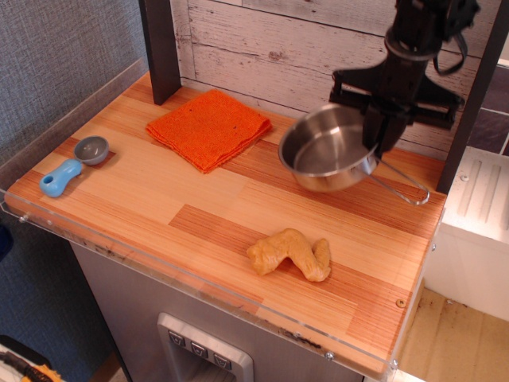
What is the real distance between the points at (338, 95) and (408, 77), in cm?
6.3
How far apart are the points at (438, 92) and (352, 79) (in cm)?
6.7
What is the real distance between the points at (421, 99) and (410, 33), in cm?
6.2
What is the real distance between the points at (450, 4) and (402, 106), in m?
0.109
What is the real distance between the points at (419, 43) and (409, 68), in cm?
2.6
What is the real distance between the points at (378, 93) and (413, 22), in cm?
6.8
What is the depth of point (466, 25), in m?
0.333
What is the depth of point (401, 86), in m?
0.368
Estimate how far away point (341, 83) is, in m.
0.396
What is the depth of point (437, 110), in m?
0.393
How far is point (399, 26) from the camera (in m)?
0.335
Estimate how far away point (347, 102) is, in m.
0.406
